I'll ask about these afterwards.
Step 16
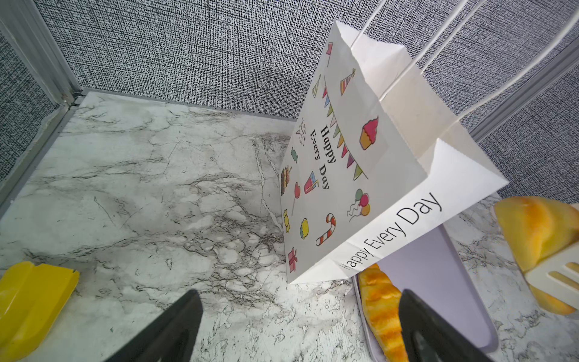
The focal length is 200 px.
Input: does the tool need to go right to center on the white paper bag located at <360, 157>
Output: yes
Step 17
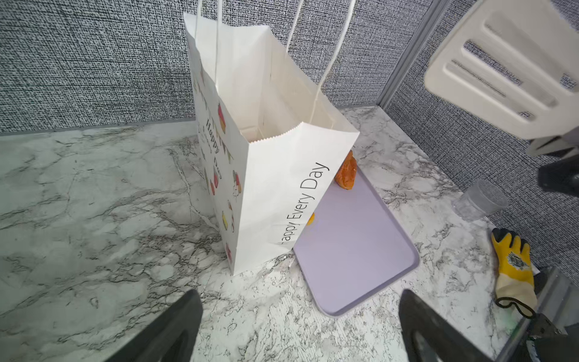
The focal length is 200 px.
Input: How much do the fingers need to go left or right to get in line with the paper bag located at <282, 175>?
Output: left 1.3 centimetres
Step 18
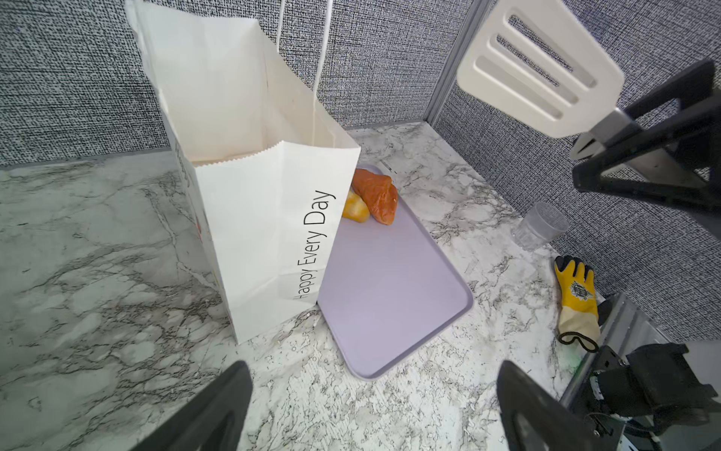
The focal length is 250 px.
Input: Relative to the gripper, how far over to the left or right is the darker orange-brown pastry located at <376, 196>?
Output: right 1.7 centimetres
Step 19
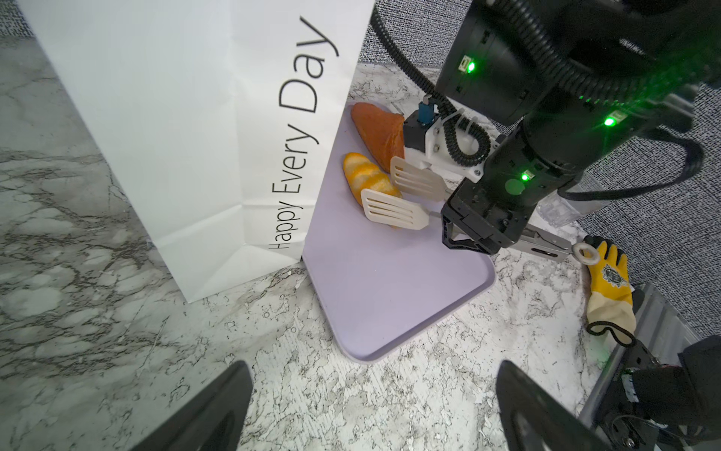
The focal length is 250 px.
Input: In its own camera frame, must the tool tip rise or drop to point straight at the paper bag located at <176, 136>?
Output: up
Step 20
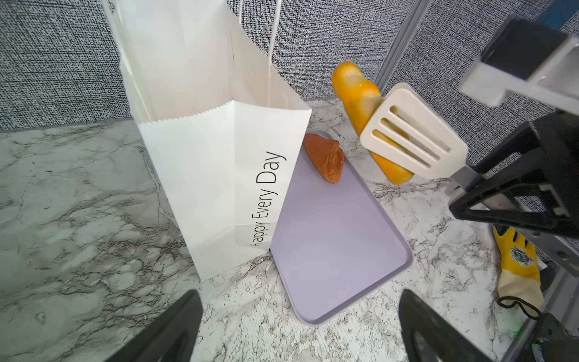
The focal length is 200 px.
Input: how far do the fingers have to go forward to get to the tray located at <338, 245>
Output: ~23.8 centimetres
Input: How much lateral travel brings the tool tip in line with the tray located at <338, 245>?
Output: right 8.1 centimetres
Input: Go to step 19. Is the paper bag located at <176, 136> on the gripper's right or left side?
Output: left
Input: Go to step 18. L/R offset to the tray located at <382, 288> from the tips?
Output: right 2.3 centimetres
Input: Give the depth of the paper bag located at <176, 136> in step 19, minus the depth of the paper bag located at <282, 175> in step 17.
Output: -8.0 centimetres
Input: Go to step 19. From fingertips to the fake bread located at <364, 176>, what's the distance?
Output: ~28.5 centimetres
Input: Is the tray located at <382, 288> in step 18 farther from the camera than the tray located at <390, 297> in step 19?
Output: yes
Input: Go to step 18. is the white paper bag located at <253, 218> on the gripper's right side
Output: no
